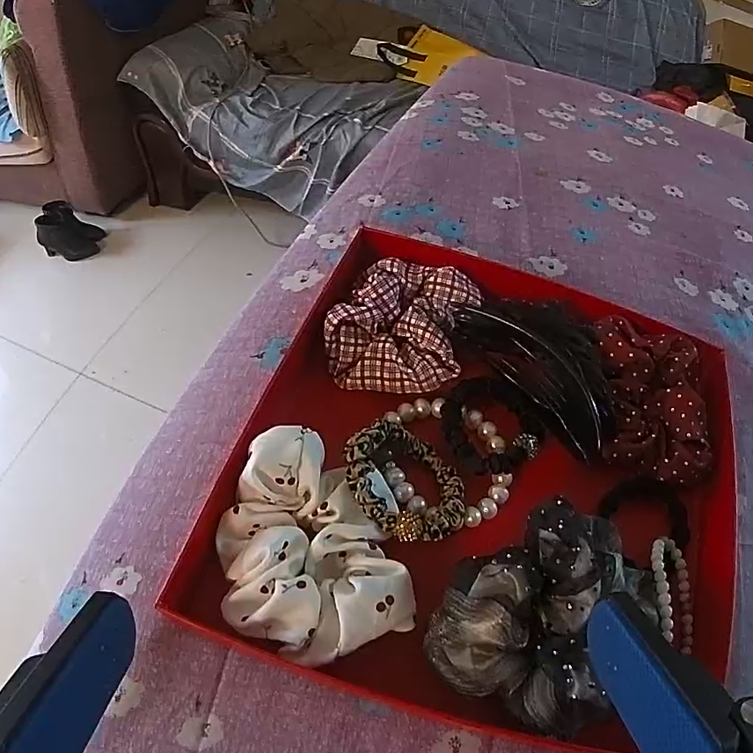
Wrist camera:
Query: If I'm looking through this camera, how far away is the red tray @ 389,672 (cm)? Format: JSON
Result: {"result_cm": 20.1}
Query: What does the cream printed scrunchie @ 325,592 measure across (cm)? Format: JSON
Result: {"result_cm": 6.8}
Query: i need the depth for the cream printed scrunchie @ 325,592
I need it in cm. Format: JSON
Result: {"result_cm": 20.1}
